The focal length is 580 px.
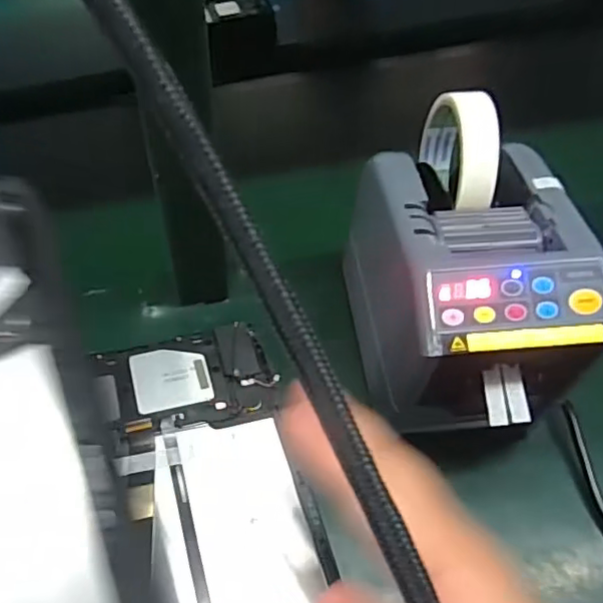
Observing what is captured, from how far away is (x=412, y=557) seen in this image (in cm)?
8.4

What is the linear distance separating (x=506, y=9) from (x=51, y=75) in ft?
3.12

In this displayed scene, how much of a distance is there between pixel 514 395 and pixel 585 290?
0.210ft

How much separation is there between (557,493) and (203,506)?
26.0 cm

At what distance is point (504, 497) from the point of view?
0.40 meters

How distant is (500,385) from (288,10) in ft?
3.79

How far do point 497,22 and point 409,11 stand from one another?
0.557 ft

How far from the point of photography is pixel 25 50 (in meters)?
1.38

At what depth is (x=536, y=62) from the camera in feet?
4.54

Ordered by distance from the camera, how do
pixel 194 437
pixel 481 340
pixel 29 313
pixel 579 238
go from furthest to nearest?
pixel 579 238 > pixel 481 340 > pixel 194 437 > pixel 29 313

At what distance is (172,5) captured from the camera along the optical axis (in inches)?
13.44

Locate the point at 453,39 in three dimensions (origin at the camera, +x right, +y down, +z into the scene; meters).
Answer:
(0.295, -0.489, 1.381)

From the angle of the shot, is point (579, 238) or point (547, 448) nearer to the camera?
point (579, 238)

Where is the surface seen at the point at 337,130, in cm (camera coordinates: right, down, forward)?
(7.0, -35.2, 148.1)

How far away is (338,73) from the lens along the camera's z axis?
1.43m

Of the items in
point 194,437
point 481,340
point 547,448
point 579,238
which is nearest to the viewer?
point 194,437

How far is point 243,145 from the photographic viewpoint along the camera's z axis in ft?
4.67

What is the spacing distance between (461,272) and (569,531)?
19.3 centimetres

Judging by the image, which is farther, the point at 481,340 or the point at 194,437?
the point at 481,340

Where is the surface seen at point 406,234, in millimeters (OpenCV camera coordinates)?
(57, -29, 354)

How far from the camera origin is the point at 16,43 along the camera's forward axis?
1.37m

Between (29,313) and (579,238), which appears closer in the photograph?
(29,313)

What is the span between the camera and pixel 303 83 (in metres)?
1.42
